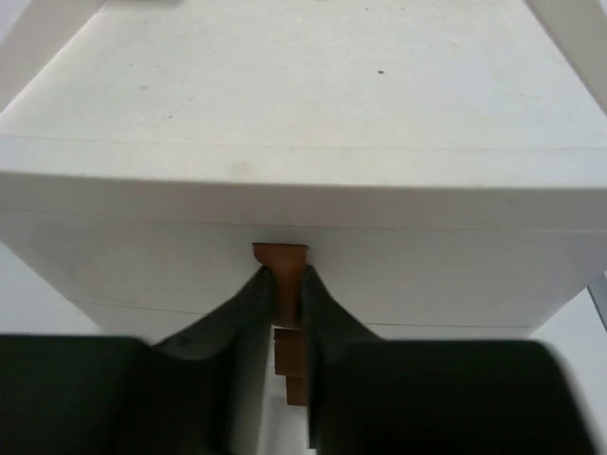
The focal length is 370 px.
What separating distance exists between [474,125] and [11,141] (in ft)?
0.542

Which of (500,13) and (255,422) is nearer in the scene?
(255,422)

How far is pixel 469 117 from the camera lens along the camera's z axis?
0.137m

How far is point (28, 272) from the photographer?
391 mm

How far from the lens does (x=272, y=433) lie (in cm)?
28.9

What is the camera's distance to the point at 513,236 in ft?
0.416

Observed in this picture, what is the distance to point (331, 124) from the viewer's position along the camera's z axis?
5.42 inches

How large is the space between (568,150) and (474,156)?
0.031 meters

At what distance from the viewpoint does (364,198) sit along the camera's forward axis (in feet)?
0.383

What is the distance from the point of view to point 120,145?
0.126 m

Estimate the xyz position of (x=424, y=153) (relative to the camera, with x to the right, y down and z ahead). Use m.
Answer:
(0.040, -0.026, 0.122)

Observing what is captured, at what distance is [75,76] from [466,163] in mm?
168

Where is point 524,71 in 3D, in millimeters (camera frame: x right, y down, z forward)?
(94, -68, 155)

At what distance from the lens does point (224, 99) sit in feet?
0.493

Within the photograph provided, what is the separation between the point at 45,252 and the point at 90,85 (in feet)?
0.243

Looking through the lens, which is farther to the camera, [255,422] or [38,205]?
[38,205]

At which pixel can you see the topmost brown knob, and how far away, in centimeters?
(282,257), 13.6 centimeters

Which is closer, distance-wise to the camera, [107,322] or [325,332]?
[325,332]
